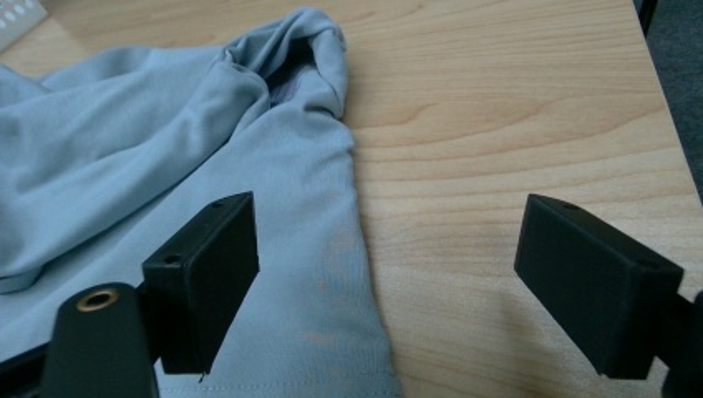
Comparing the surface at (589, 115) with the surface at (493, 70), the object at greater depth is the surface at (493, 70).
The surface at (670, 277) appears at a camera distance of 2.4 inches.
The surface at (667, 131) lies at roughly 5.2 inches from the camera.
